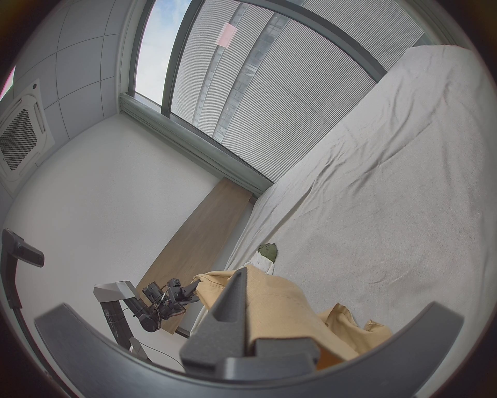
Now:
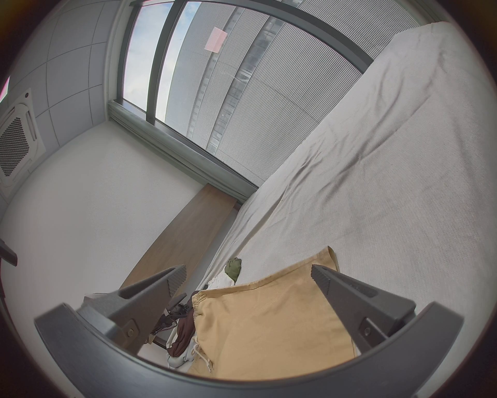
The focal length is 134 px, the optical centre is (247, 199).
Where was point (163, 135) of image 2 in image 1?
[180, 129]
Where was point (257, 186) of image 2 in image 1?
[272, 181]
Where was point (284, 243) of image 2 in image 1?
[323, 225]
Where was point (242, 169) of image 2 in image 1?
[258, 163]
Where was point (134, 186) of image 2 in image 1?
[152, 179]
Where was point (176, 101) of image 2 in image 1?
[194, 96]
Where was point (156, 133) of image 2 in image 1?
[173, 126]
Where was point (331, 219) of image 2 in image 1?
[361, 205]
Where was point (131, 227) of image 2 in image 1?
[151, 219]
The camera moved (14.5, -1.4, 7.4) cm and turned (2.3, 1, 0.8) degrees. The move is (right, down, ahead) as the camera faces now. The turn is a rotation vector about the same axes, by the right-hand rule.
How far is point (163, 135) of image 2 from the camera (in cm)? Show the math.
In image 1: (180, 129)
Lens distortion: too large to triangulate
Estimated depth ≈ 121.8 cm
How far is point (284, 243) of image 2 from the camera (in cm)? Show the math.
In image 1: (323, 225)
Lens distortion: too large to triangulate
Estimated depth ≈ 32.2 cm
